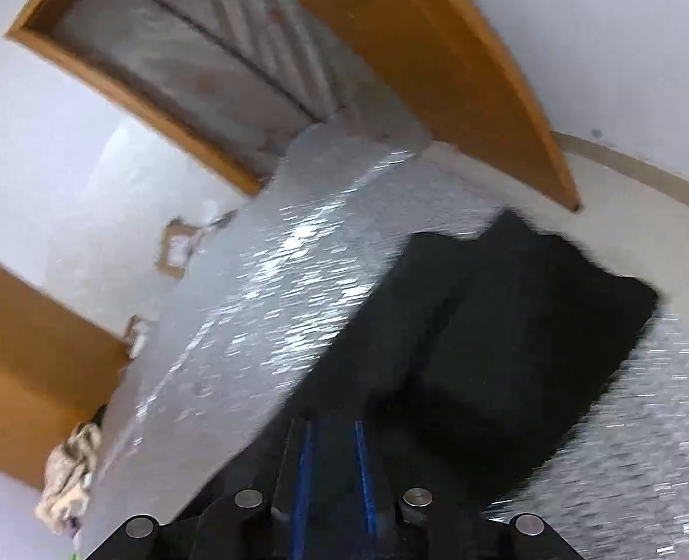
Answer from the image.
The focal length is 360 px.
How far would I have to move to get from the spot at [315, 24] to the spot at [360, 234] in a straight line? Answer in inches. Number only. 62.6
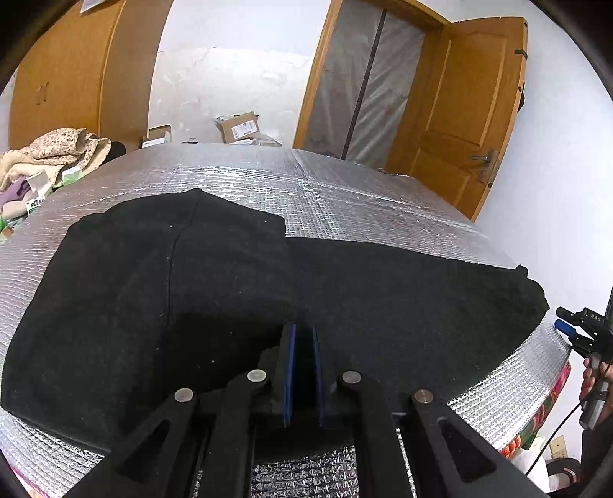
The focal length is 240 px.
How far would I have to move to get from the spot at [233, 140] to the spot at [302, 420] in a straight line? Answer in inches. Number only. 51.7
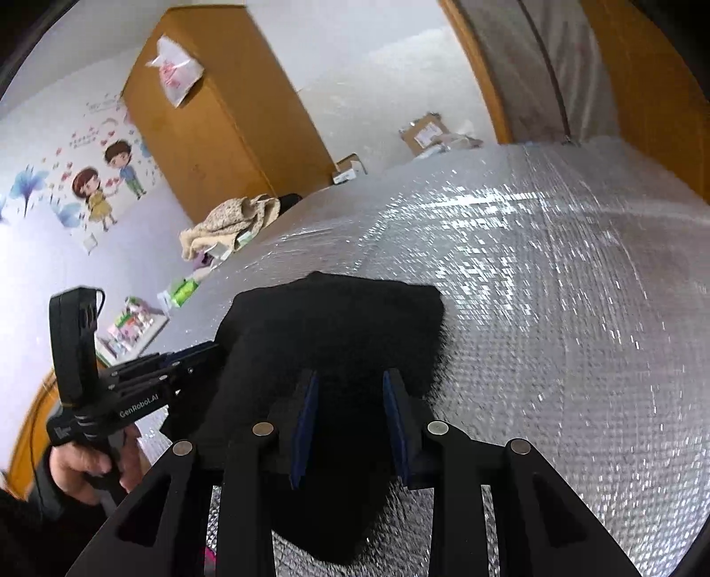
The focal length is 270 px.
How far would I have to move to get from the spot at [342, 76] to the spot at [368, 133] in a straight line? Answer in inches. Number only. 14.9
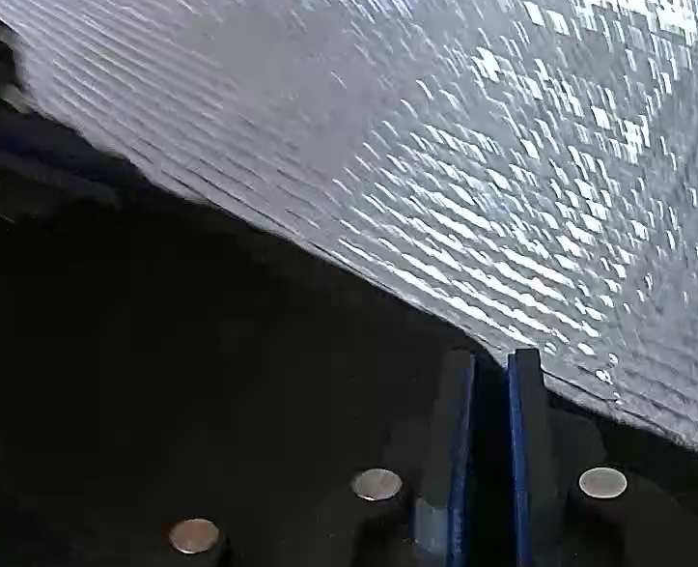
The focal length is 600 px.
How far would I have to move to get from the spot at [354, 323] to the spot at [222, 443] in a straight line? Answer in inches. Number only. 2.1
